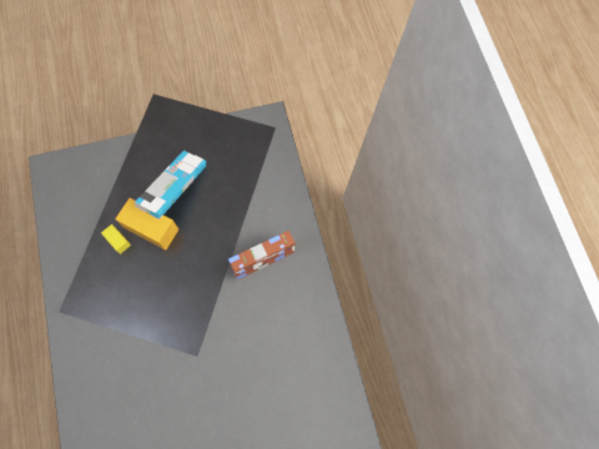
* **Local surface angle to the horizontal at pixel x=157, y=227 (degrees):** 1
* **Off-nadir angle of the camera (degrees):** 17
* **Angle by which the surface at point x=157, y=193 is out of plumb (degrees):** 67
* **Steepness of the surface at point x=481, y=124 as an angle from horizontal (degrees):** 90
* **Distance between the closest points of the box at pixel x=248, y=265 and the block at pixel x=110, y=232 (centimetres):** 20
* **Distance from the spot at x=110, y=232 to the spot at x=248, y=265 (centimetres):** 28
